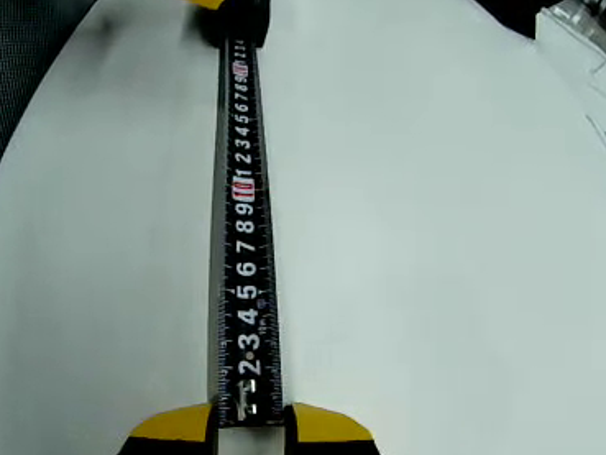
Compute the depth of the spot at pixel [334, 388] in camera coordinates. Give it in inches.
Close to 5.2 in.
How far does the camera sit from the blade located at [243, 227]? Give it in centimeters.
14.9 cm from the camera.
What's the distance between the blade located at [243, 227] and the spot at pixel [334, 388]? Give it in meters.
Roughly 0.078 m in a straight line.
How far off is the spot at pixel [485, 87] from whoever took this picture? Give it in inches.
Maybe 10.0 in.
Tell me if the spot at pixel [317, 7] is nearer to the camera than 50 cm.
yes
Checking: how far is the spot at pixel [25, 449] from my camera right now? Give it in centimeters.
Roughly 9.2 cm from the viewpoint.
